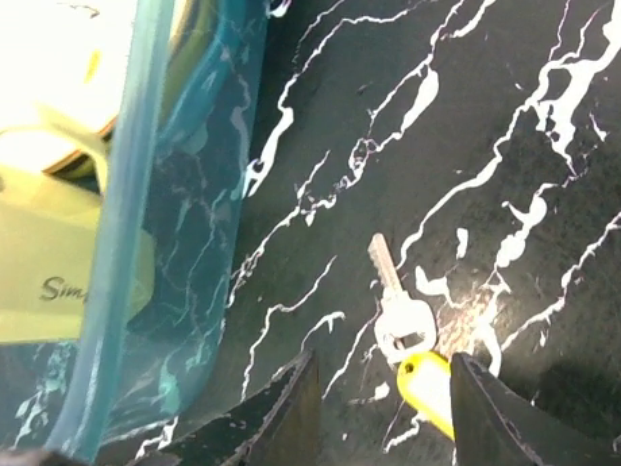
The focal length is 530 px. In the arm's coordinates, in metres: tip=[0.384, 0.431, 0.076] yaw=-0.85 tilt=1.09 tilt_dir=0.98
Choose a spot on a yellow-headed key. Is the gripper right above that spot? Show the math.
Yellow-headed key: at (427, 384)
Going straight down, the gripper lands at: (458, 367)
Gap right in the image: about -0.012 m
Gap up in the image: about -0.006 m
Image right, in the arm's axes = (cos(yaw), sin(yaw)) = (cos(-0.85), sin(-0.85)) = (0.660, -0.751)
Image up, in the arm's axes = (-sin(yaw), cos(yaw)) = (0.751, 0.660)
Move = gap right * image right + gap up * image up = -0.012 * (0.660, -0.751) + (-0.006) * (0.751, 0.660) = (-0.012, 0.005) m
New position = tip + move = (0.384, 0.431) + (-0.012, 0.005) = (0.372, 0.436) m
Length of the move = sqrt((-0.012)^2 + 0.005^2) = 0.013 m
Lined up (within 0.02 m)? 0.013 < 0.02, so yes
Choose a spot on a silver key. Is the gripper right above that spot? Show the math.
Silver key: at (400, 309)
Going straight down, the gripper lands at: (458, 367)
Gap right in the image: about -0.024 m
Gap up in the image: about 0.024 m
Image right, in the arm's axes = (cos(yaw), sin(yaw)) = (cos(-0.85), sin(-0.85)) = (0.660, -0.751)
Image up, in the arm's axes = (-sin(yaw), cos(yaw)) = (0.751, 0.660)
Move = gap right * image right + gap up * image up = -0.024 * (0.660, -0.751) + 0.024 * (0.751, 0.660) = (0.002, 0.034) m
New position = tip + move = (0.384, 0.431) + (0.002, 0.034) = (0.386, 0.465) m
Length of the move = sqrt(0.002^2 + 0.034^2) = 0.034 m
Lined up (within 0.02 m)? 0.034 >= 0.02, so no
